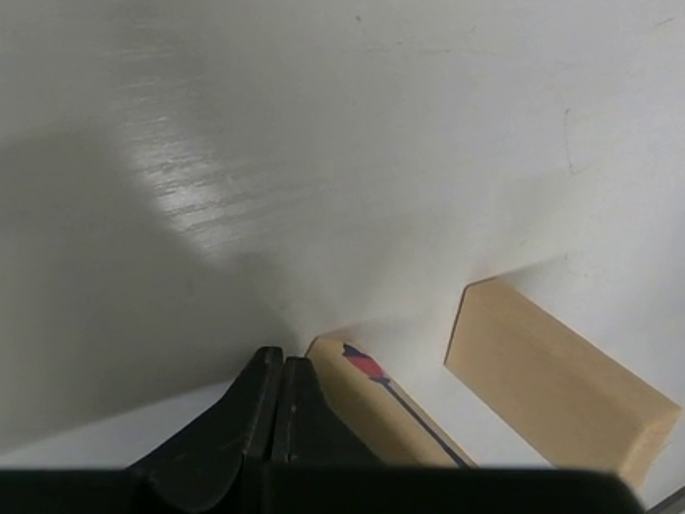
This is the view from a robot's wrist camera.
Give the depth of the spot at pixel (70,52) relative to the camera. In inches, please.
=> 3.7 in
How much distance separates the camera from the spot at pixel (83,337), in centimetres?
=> 11.8 cm
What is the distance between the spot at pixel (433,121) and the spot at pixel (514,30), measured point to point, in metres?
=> 0.026 m
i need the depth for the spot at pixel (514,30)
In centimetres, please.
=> 14.2 cm
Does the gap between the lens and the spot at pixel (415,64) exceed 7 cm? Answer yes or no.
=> yes
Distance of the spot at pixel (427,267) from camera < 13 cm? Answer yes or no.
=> no
